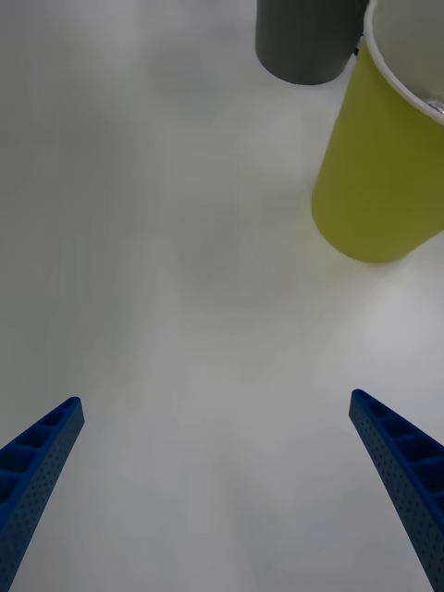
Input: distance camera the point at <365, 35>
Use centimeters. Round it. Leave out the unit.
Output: 29
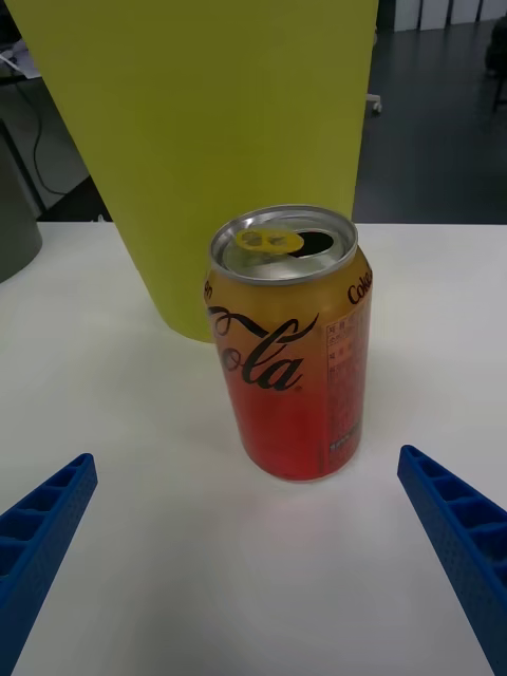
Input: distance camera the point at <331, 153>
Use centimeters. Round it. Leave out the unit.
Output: 22
